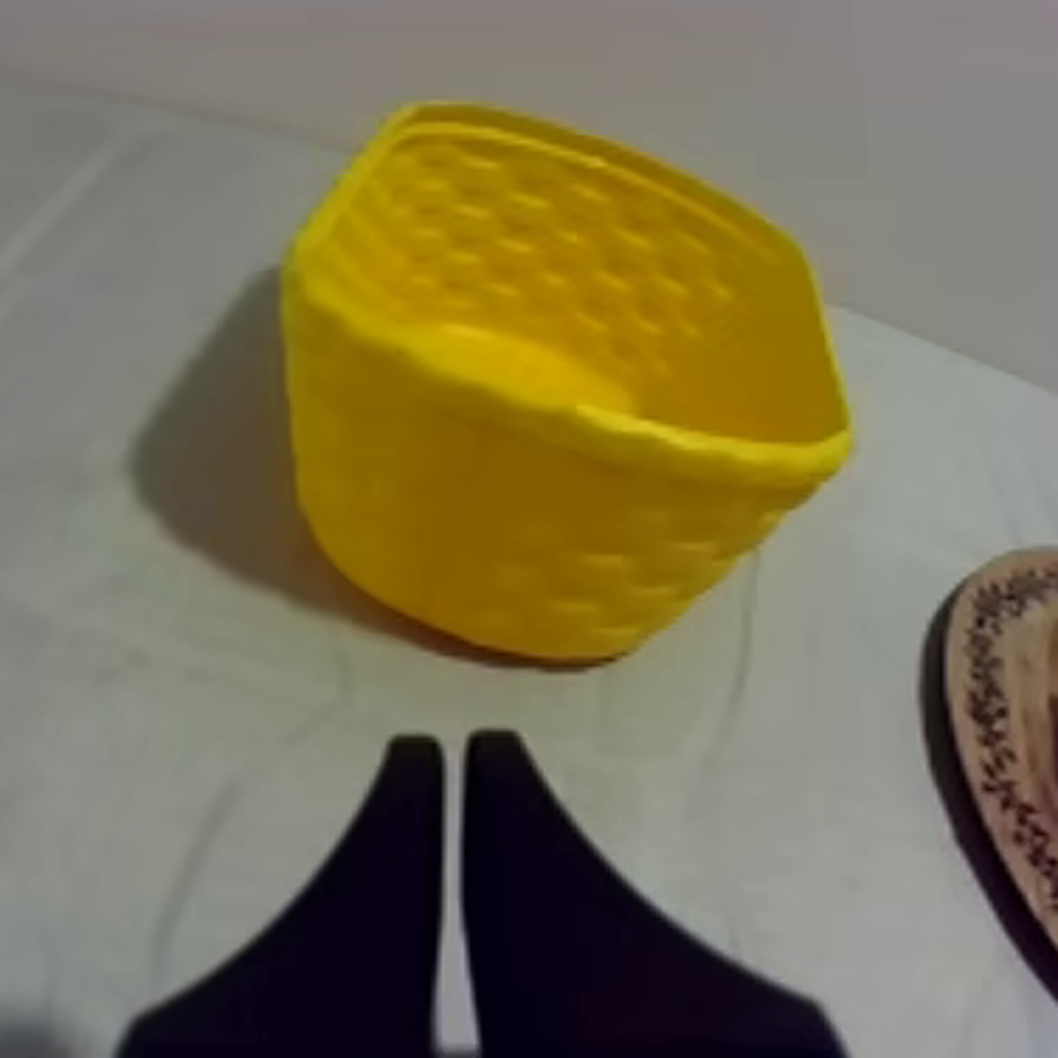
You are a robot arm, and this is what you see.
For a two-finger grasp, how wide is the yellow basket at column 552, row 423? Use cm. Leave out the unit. 17.3
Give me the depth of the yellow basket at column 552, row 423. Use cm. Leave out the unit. 30.0
